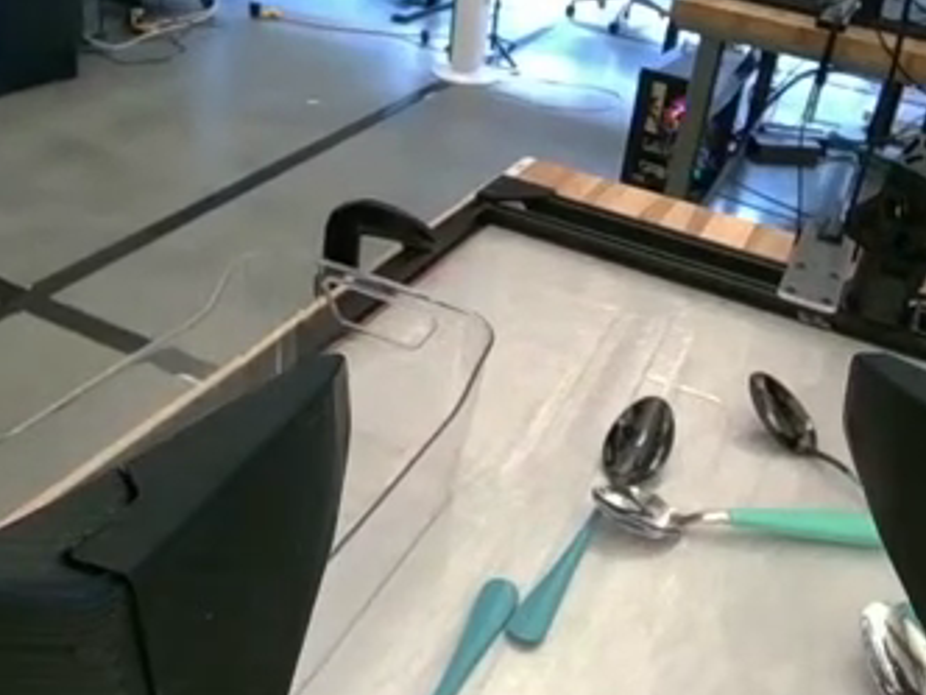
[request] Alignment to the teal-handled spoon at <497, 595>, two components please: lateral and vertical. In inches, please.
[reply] Left 0.8 in and down 11.1 in.
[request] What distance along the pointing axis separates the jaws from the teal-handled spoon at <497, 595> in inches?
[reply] 11.2 in.
